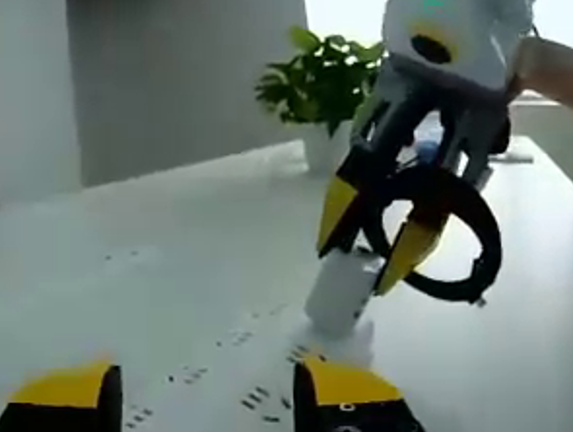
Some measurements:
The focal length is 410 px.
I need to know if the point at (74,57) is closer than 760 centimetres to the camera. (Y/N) Y
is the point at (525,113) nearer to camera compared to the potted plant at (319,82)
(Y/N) N
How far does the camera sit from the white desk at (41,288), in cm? 38.3 centimetres
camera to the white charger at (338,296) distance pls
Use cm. 24.8 centimetres
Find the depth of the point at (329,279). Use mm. 252 millimetres
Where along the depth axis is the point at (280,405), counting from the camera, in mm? 189 millimetres
